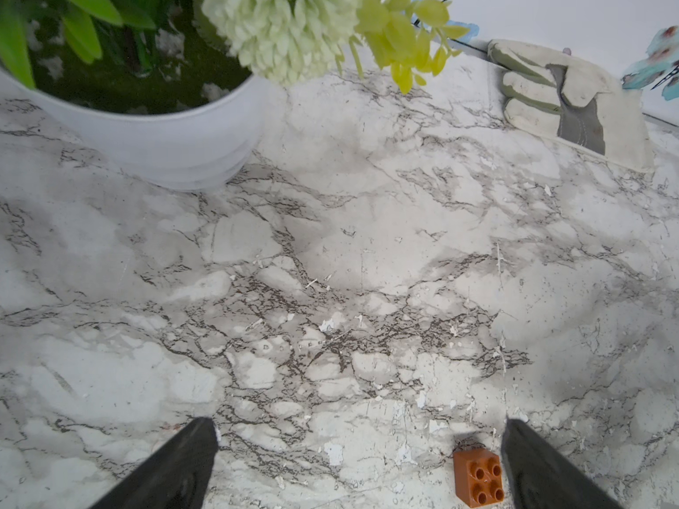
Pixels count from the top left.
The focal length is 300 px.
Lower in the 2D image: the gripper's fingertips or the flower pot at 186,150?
The gripper's fingertips are lower in the 2D image.
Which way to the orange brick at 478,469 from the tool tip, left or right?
Right, that's it.
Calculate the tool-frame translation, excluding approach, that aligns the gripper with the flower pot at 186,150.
Move the gripper 8.5 centimetres left and 6.8 centimetres up.
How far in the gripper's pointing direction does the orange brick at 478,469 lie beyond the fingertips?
It's 8.1 centimetres.
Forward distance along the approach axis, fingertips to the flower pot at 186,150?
I'd say 9.7 centimetres.
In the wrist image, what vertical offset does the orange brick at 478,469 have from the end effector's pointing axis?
You need 16.0 centimetres down.
